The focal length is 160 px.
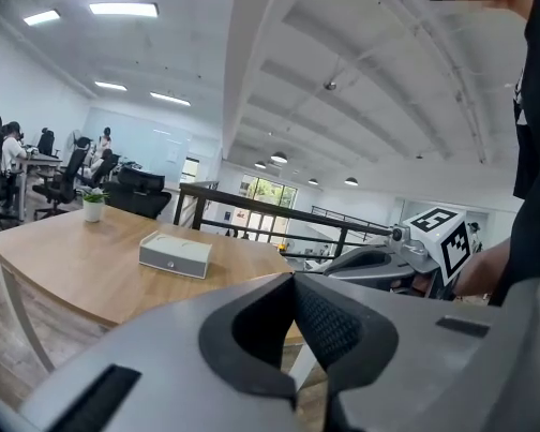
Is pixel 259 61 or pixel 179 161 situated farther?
pixel 179 161

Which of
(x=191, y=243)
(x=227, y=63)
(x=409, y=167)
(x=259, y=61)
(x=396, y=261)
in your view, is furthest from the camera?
(x=409, y=167)

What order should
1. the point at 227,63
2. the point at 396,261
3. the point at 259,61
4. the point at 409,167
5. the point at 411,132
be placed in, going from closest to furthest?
1. the point at 396,261
2. the point at 227,63
3. the point at 259,61
4. the point at 411,132
5. the point at 409,167

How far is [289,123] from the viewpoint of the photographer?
4866 millimetres

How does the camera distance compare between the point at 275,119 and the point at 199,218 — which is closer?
the point at 199,218

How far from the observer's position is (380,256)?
7.59 inches

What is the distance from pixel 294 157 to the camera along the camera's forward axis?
22.031 feet

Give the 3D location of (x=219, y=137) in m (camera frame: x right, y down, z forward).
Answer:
(-1.878, -2.736, 5.327)

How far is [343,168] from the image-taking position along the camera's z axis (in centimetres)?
658.0

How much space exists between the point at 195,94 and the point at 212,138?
5.315ft

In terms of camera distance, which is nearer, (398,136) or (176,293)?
(176,293)

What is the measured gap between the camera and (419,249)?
14.6cm

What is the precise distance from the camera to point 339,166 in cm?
660.1

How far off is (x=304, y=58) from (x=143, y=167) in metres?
5.53

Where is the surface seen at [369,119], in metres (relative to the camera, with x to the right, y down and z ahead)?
(2.779, -2.721, 3.574)

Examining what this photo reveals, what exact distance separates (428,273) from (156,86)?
6.84 meters

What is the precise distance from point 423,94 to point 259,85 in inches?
155.82

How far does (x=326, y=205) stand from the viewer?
23.132 feet

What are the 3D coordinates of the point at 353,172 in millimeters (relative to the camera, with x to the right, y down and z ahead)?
(3654, -1907, 6383)

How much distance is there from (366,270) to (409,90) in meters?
4.01

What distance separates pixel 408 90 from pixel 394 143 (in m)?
2.51

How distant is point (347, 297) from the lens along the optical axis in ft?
0.23

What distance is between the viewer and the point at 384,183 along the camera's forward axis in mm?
5354
